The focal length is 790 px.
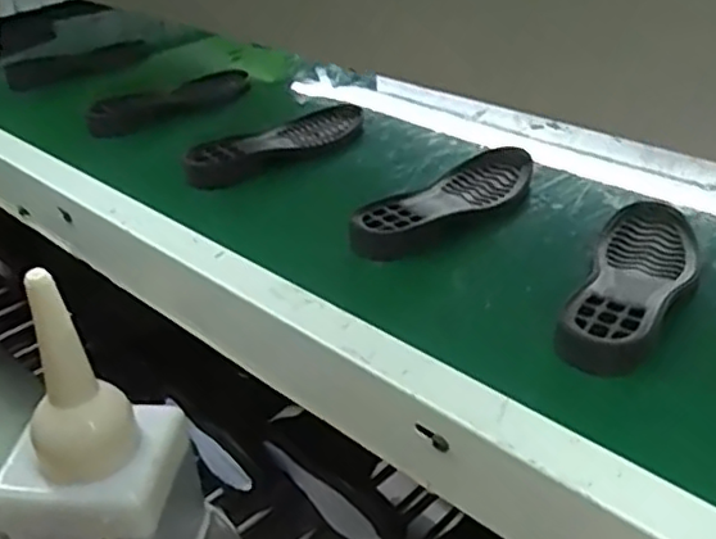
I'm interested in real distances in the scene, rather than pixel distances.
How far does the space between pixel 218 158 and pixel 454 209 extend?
25.1 centimetres

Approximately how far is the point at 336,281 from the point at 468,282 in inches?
4.60

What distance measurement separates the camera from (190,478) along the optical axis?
826mm

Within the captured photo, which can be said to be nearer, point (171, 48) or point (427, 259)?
point (427, 259)

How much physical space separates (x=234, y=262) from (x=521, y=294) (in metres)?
0.241

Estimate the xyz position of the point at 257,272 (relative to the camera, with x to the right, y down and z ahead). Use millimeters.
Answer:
(-83, 3, 656)

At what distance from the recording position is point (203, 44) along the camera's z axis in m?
1.578

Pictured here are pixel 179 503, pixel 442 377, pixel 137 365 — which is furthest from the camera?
pixel 137 365

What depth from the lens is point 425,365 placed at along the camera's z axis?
21.35 inches

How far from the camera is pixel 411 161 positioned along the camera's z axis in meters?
0.847

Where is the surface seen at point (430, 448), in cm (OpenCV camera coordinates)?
(4.9, 12.1, 53.5)

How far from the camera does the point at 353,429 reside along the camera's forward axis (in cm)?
59.2

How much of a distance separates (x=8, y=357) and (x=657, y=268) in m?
1.108

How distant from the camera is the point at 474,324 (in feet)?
2.027

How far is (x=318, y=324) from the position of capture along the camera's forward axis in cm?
58.0

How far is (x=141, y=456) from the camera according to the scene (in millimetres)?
714

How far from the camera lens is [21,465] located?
0.721 metres

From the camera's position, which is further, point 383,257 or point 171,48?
point 171,48

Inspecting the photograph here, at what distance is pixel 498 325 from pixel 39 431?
0.408 m

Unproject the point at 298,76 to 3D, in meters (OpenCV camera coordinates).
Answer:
(-0.137, -0.444, 1.826)

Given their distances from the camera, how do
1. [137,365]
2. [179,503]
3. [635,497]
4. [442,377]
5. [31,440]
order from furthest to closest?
[137,365] > [179,503] > [31,440] > [442,377] > [635,497]

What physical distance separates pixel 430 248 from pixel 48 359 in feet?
1.087

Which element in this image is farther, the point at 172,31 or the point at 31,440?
the point at 172,31
